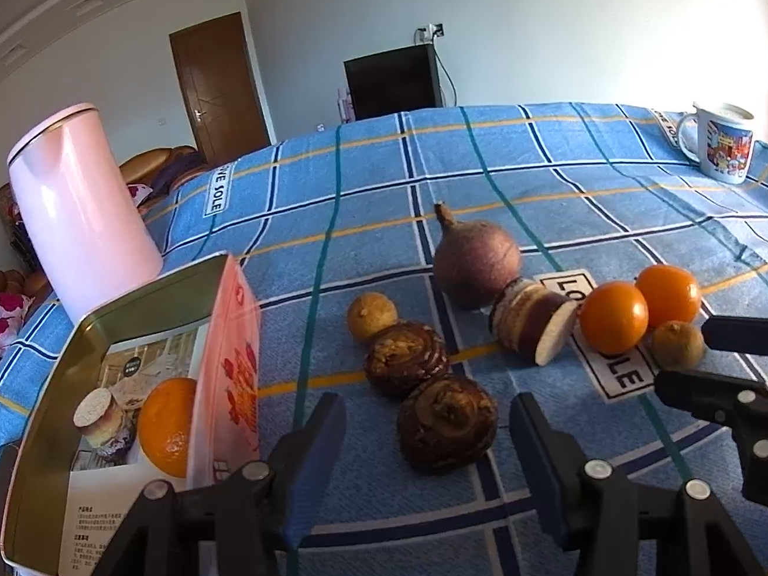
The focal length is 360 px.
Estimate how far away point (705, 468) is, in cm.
10.4
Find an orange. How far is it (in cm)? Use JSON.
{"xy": [168, 425], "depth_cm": 11.4}
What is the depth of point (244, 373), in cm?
16.1
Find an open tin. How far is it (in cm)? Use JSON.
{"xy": [145, 296], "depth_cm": 19.9}
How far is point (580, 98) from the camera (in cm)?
109.0
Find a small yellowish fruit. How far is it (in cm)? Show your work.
Position in the image: (372, 316)
Edges: (347, 328), (391, 300)
Size in the image = √((391 − 347)² + (328 − 300)²) = 52 px
Physical size ≈ 2.6 cm
Distance from the camera = focal length × physical size / size in the image = 360 × 2.6 / 52 = 18.0 cm
